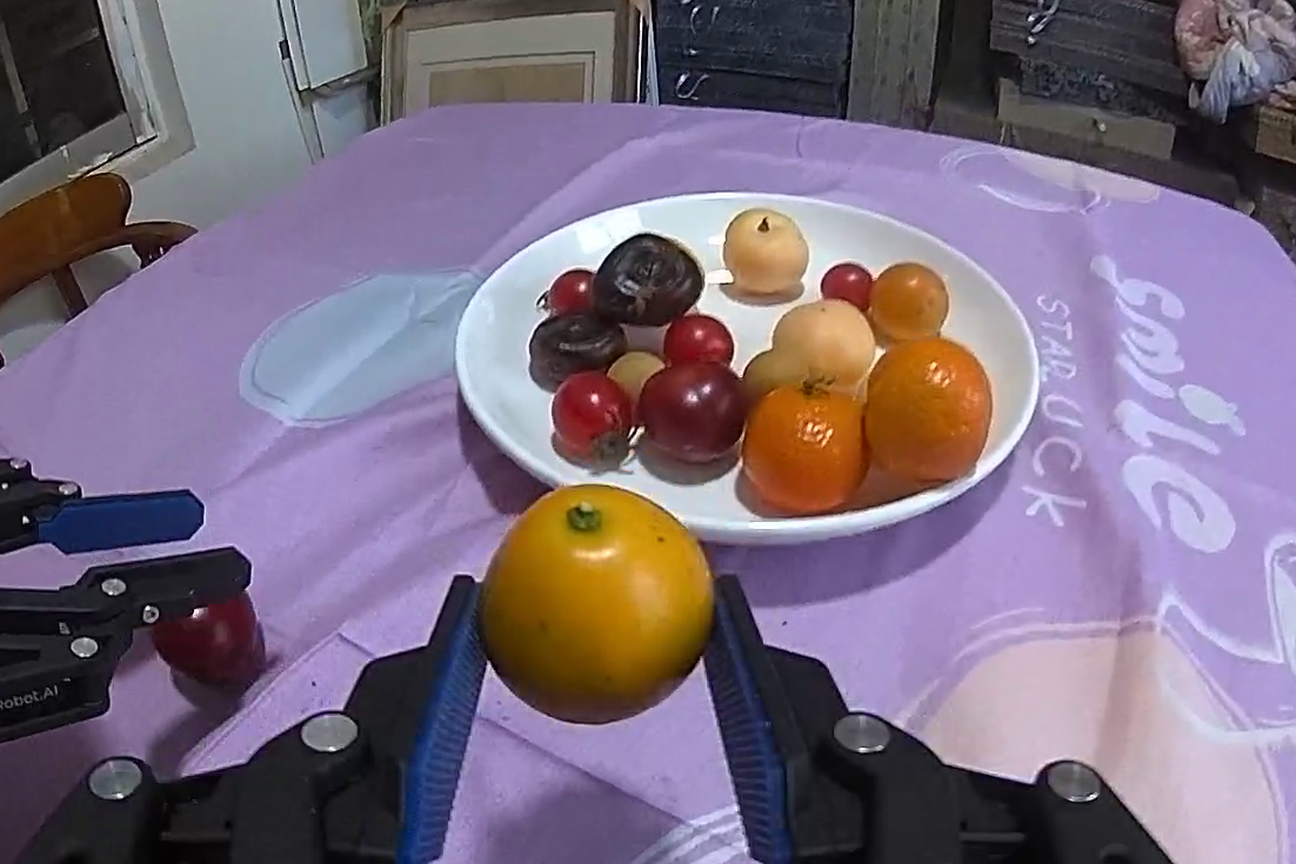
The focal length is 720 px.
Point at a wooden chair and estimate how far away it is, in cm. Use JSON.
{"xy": [51, 246], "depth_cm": 86.2}
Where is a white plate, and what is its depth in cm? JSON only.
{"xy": [487, 399], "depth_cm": 29.1}
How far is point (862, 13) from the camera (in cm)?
111.8
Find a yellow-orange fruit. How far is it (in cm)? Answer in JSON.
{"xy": [595, 618], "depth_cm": 9.8}
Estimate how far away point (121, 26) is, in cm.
105.5
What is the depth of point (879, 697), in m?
0.201
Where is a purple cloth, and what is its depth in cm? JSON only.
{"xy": [1193, 587], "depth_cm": 20.3}
